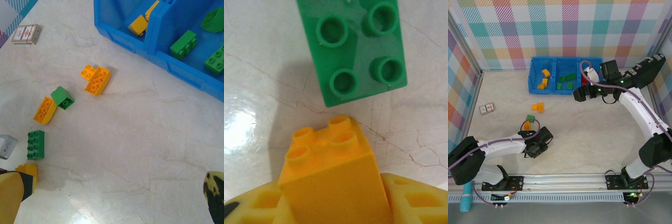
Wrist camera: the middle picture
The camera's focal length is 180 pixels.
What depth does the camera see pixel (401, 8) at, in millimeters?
76
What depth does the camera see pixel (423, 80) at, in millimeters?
87
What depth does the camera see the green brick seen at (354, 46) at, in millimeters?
58
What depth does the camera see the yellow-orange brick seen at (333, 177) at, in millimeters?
58
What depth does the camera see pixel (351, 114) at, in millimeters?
87
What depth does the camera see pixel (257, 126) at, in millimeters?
82
